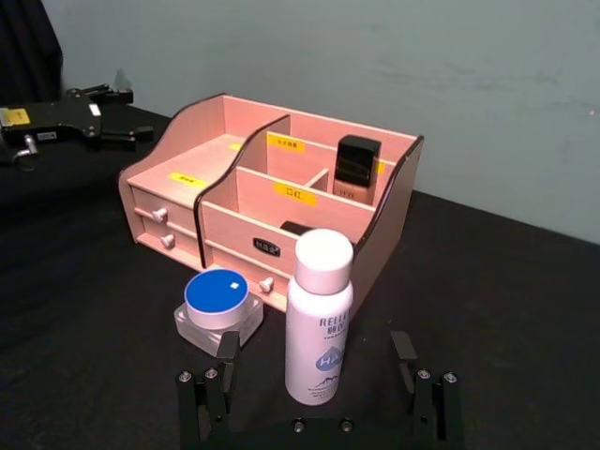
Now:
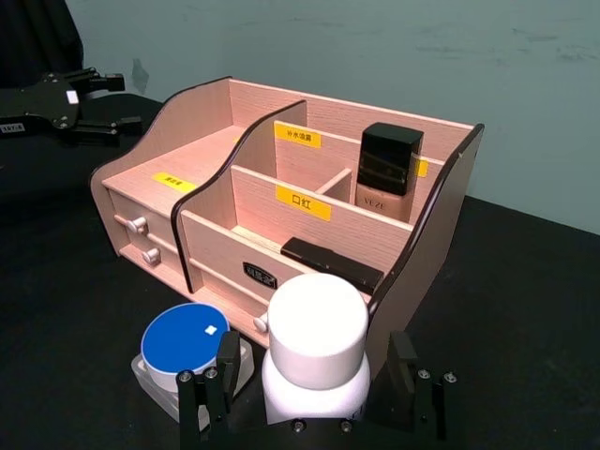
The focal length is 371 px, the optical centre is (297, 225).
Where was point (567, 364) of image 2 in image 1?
[483, 305]
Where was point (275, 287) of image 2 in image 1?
[278, 254]
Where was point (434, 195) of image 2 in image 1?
[389, 186]
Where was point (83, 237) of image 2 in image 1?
[101, 229]
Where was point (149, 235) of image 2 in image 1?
[168, 223]
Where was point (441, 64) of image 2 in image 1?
[393, 86]
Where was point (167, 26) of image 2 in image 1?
[153, 42]
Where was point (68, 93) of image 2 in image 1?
[91, 106]
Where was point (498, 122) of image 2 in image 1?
[438, 132]
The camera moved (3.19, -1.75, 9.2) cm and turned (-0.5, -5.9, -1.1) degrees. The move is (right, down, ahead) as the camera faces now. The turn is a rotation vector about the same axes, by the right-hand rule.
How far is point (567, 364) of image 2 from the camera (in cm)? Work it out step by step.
Match in image 1: (483, 305)
Lens distortion: small
Without the rotation = (483, 305) rotated by (0.5, 5.9, 1.1) degrees = (531, 310)
Disparity in y = 310 - 364 = -54 px
Pixels from centre = 310 - 225 = 85 px
Depth = (focal length × move down - pixels from centre × move ahead) / disparity = (371 × (-1.75) - 85 × 9.2) / (-54) = (-649.25 - 782) / (-54) = -1431.25 / (-54) = 26.5 cm
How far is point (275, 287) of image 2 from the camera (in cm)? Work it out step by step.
Match in image 1: (278, 254)
Lens distortion: small
Without the rotation = (278, 254) rotated by (0.5, 5.9, 1.1) degrees = (316, 251)
Disparity in x = 316 - 275 = 41 px
Pixels from centre = 316 - 297 = 19 px
Depth = (focal length × move right - pixels from centre × move ahead) / disparity = (371 × 3.19 - 19 × 9.2) / 41 = (1183.49 - 174.8) / 41 = 1008.69 / 41 = 24.6 cm
